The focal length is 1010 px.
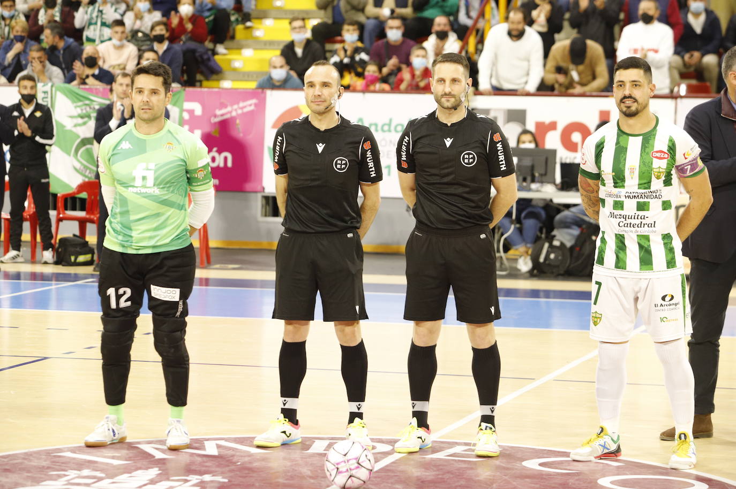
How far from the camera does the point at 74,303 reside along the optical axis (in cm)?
1153

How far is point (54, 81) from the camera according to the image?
18.2m

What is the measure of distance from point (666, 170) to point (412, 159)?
1.48 metres

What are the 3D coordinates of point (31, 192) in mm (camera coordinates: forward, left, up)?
(14930, 4960, 763)

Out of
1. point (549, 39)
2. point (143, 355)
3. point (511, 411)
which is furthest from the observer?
point (549, 39)

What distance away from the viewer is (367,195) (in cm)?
623

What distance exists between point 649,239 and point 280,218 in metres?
12.3

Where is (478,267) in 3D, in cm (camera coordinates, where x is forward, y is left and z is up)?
(590, -65, -14)

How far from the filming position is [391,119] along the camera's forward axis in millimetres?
16328

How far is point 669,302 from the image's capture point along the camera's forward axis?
555cm

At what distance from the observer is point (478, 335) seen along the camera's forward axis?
5977 millimetres

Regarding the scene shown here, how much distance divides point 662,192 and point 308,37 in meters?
13.9

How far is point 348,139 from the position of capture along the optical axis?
5996 mm

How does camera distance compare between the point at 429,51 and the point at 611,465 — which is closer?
the point at 611,465

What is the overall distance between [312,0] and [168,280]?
16.4m

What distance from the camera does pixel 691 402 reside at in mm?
5676

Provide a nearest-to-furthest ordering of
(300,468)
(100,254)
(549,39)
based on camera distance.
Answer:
(300,468) < (100,254) < (549,39)

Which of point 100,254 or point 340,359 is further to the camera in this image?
point 100,254

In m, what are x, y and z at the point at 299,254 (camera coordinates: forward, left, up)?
(5.98, 0.40, -0.06)

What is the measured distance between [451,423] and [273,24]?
15.8 meters

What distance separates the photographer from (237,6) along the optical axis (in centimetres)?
2108

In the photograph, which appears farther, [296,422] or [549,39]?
[549,39]

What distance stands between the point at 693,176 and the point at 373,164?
1838 millimetres
